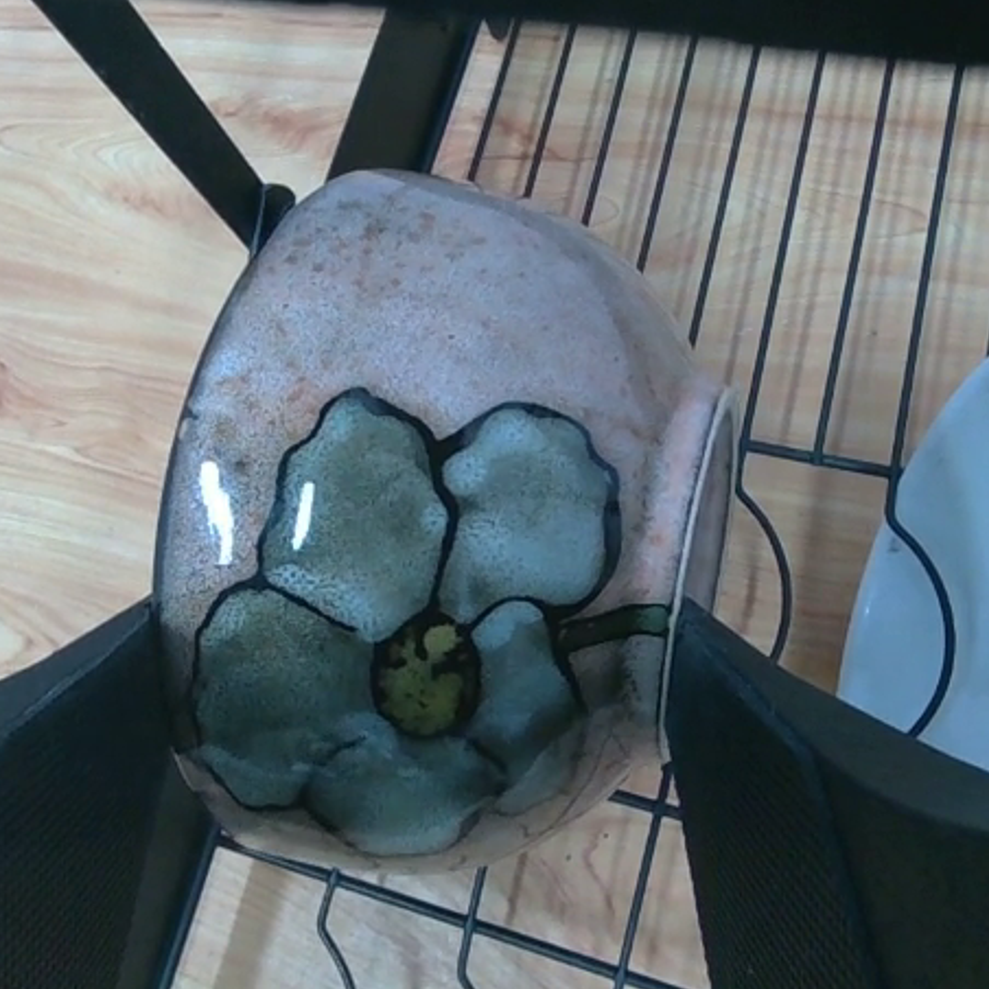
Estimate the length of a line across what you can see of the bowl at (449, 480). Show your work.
True span: about 8.8 cm
Edges: (356, 868), (522, 204)
Span in the image = sqrt((522 - 356)^2 + (868 - 204)^2) = 684 px
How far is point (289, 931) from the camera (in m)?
0.25
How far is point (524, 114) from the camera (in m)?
0.29
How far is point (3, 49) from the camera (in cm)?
35.1
